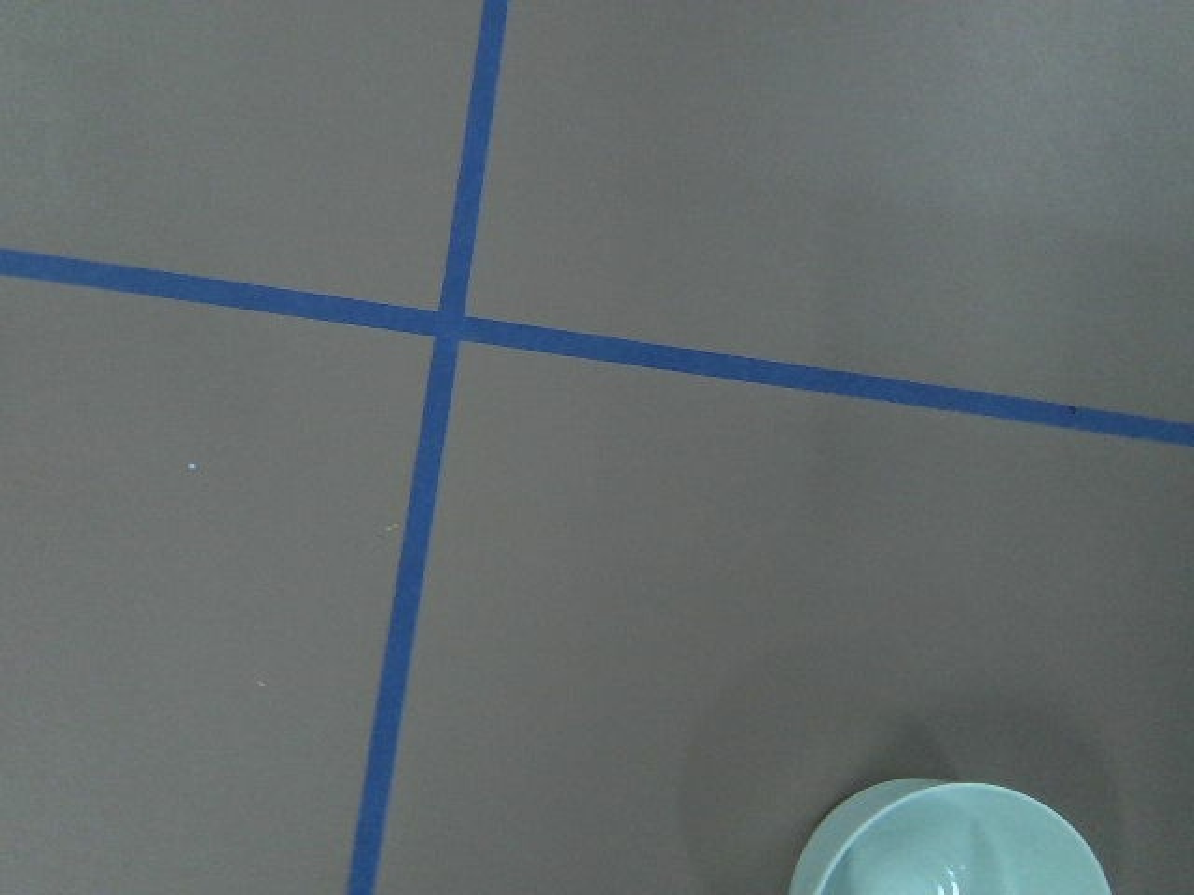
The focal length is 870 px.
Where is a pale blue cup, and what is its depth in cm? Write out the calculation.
Location: (905, 838)
Opposite edges: (812, 837), (1081, 837)
Size in pixels = 1081 - 812 = 269 px
True size: about 9.8 cm
Depth = focal length * true size / size in pixels = 870 * 9.8 / 269 = 31.7 cm
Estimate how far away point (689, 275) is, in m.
0.358
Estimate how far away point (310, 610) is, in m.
0.329
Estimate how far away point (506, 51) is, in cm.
35.5
